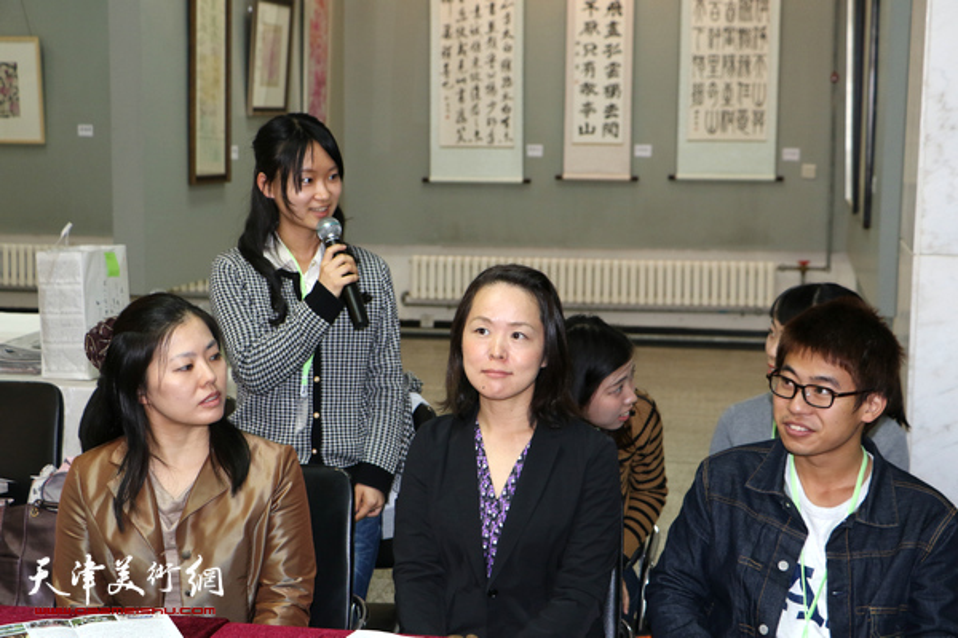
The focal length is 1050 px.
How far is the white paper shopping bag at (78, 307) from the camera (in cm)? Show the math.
Edges: (83, 245), (83, 380)
True size ≈ 39.5 cm
Size in the image = 380 - 245 = 135 px
Depth = focal length * true size / size in the image = 1050 * 39.5 / 135 = 307.2 cm
